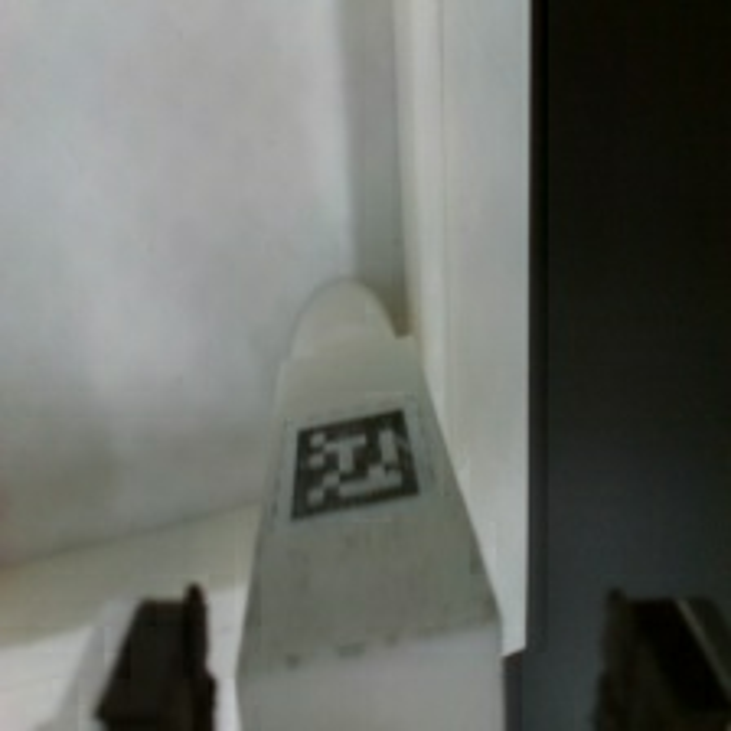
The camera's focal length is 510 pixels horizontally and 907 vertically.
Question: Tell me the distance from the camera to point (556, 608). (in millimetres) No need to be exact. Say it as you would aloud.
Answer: One hundred seventy-nine millimetres

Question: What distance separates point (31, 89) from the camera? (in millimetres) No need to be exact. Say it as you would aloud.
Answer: One hundred twenty-eight millimetres

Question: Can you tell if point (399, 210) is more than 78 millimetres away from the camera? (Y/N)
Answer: Y

